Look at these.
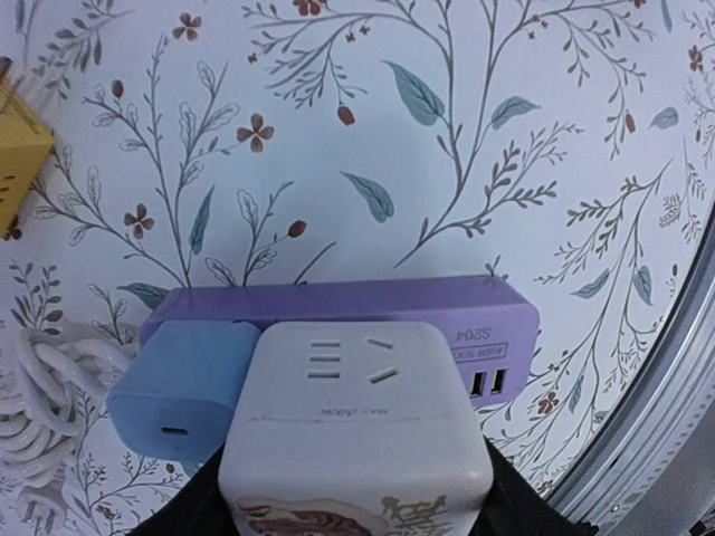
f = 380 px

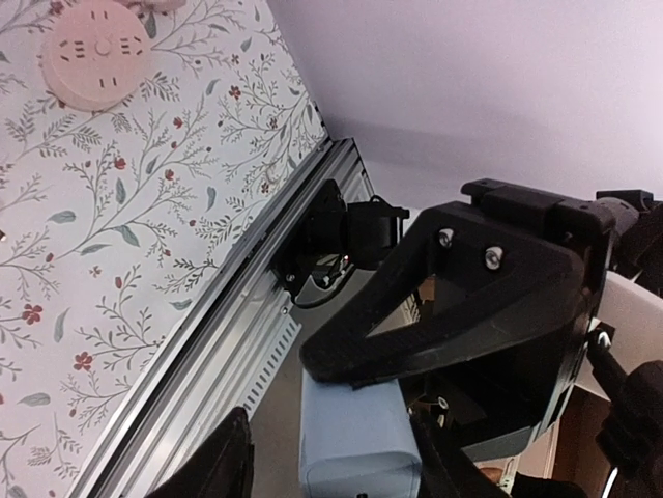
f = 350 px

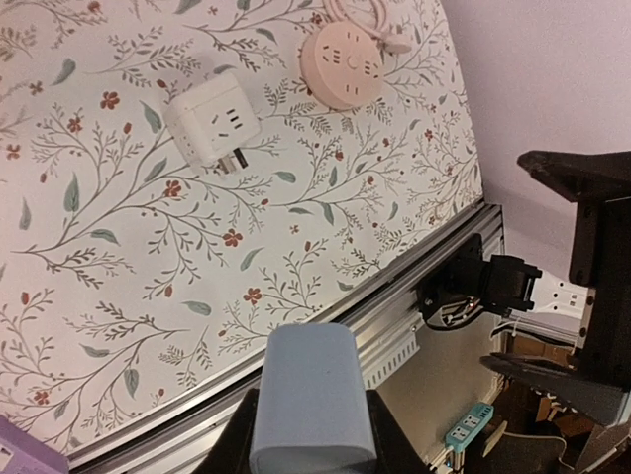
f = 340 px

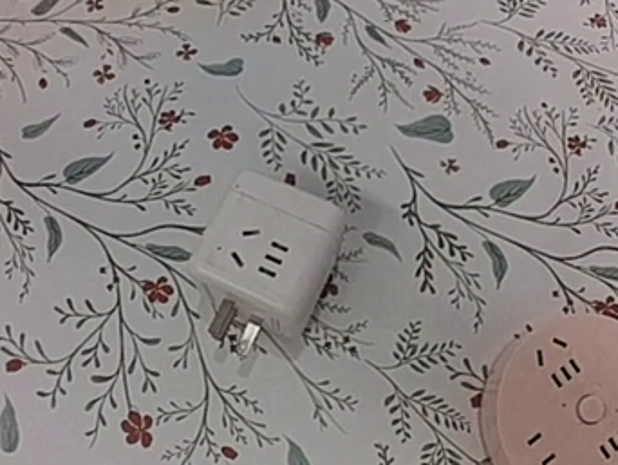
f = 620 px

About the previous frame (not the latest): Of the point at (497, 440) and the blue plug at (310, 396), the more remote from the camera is the point at (497, 440).
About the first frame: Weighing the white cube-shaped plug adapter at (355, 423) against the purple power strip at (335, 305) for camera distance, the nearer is the white cube-shaped plug adapter.
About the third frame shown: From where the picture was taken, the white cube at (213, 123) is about 0.232 m away.
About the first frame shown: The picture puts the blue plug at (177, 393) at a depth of 0.090 m.
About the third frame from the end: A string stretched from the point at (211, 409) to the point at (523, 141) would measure 0.595 m.
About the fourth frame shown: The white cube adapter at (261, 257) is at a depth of 0.270 m.
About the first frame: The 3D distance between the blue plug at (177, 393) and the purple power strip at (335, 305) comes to 0.066 m.
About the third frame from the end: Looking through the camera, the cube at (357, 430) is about 0.070 m away.
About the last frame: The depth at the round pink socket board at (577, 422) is 0.273 m.
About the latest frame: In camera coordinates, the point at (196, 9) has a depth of 0.388 m.
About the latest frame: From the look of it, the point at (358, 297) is 0.324 m from the camera.
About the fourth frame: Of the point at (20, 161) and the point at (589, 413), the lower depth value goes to the point at (589, 413).
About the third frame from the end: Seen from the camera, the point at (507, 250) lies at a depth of 0.096 m.
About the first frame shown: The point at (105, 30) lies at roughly 0.118 m from the camera.
